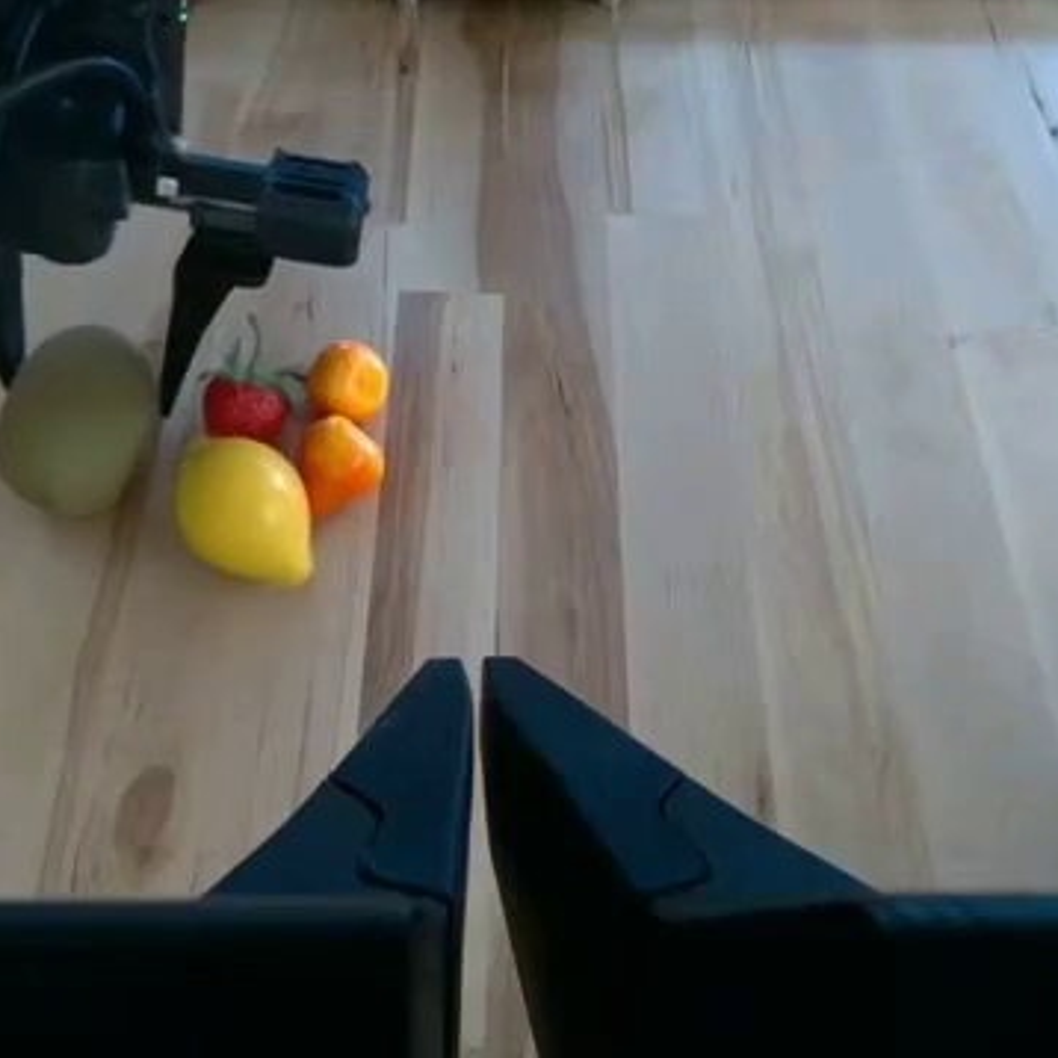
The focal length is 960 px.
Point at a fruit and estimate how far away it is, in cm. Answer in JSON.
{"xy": [240, 486], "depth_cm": 32.1}
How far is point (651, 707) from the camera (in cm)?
31.1
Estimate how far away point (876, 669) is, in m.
0.314
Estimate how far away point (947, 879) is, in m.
0.281
